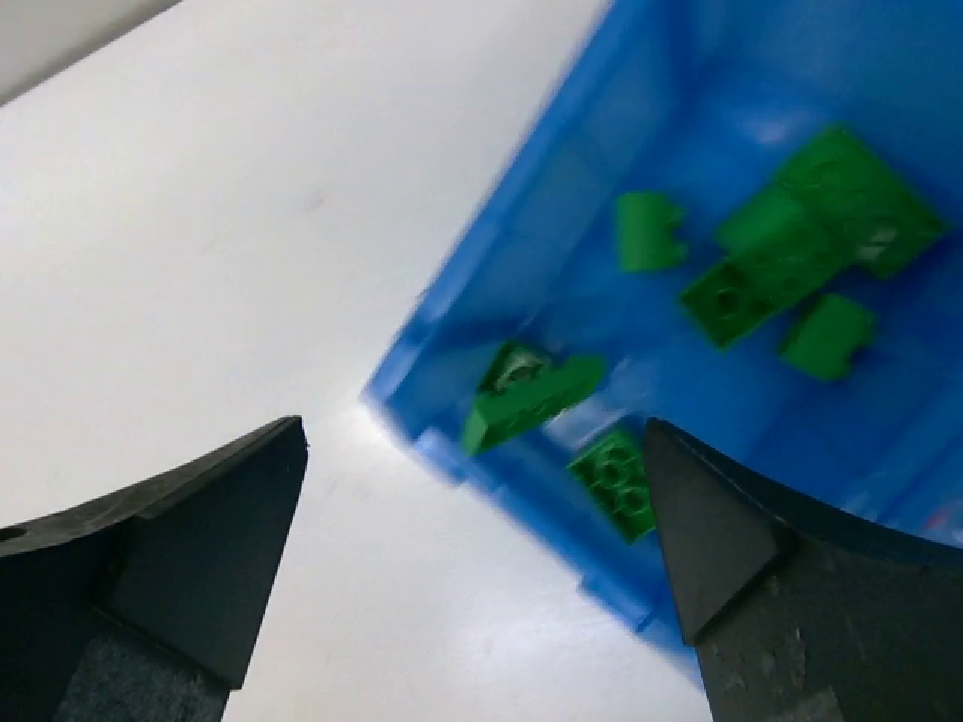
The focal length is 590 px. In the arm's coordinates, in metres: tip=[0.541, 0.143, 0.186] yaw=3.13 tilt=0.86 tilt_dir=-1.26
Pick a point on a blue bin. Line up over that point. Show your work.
Blue bin: pixel (689, 97)
Going straight down, the gripper lands at: (584, 380)
Error right in the image ≈ 0.043 m
Error up in the image ≈ 0.131 m
Image right, in the arm's axes = (cos(yaw), sin(yaw)) = (cos(3.13), sin(3.13)) = (-1.000, 0.012)
Image up, in the arm's axes = (-sin(yaw), cos(yaw)) = (-0.012, -1.000)
Move = error right × image right + error up × image up = 0.043 × (-1.000, 0.012) + 0.131 × (-0.012, -1.000) = (-0.045, -0.130) m
Goal = tip + move = (0.541, 0.143) + (-0.045, -0.130) = (0.496, 0.013) m
Length of the move = √((-0.045)² + (-0.130)²) = 0.138 m
Lined up already (within 0.02 m)? 0.138 ≥ 0.02, so no
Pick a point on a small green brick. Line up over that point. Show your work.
Small green brick: pixel (844, 184)
Going straight down, the gripper lands at: (584, 380)
Error right in the image ≈ 0.106 m
Error up in the image ≈ 0.085 m
Image right, in the arm's axes = (cos(yaw), sin(yaw)) = (cos(3.13), sin(3.13)) = (-1.000, 0.012)
Image up, in the arm's axes = (-sin(yaw), cos(yaw)) = (-0.012, -1.000)
Move = error right × image right + error up × image up = 0.106 × (-1.000, 0.012) + 0.085 × (-0.012, -1.000) = (-0.107, -0.084) m
Goal = tip + move = (0.541, 0.143) + (-0.107, -0.084) = (0.434, 0.059) m
Length of the move = √((-0.107)² + (-0.084)²) = 0.136 m
Lined up already (within 0.02 m)? 0.136 ≥ 0.02, so no
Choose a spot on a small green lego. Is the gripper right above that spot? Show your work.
Small green lego: pixel (647, 217)
Going straight down, the gripper lands at: (584, 380)
Error right in the image ≈ 0.029 m
Error up in the image ≈ 0.072 m
Image right, in the arm's axes = (cos(yaw), sin(yaw)) = (cos(3.13), sin(3.13)) = (-1.000, 0.012)
Image up, in the arm's axes = (-sin(yaw), cos(yaw)) = (-0.012, -1.000)
Move = error right × image right + error up × image up = 0.029 × (-1.000, 0.012) + 0.072 × (-0.012, -1.000) = (-0.030, -0.072) m
Goal = tip + move = (0.541, 0.143) + (-0.030, -0.072) = (0.511, 0.071) m
Length of the move = √((-0.030)² + (-0.072)²) = 0.078 m
Lined up (within 0.02 m)? 0.078 ≥ 0.02, so no
